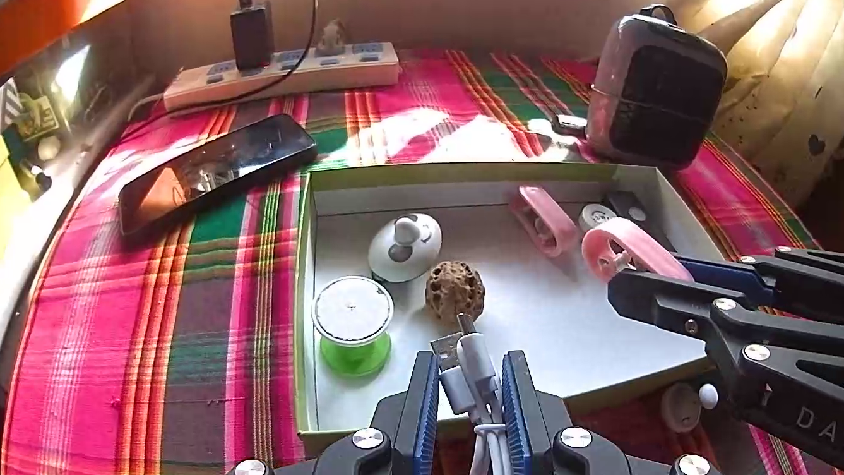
Given the box at 550,309 and the power strip, return the one closer to the camera.
the box
How wide is the walnut where the fingers would close on it? Roughly is fine.
1 inch
the depth at the walnut? Roughly is fine.
7 inches
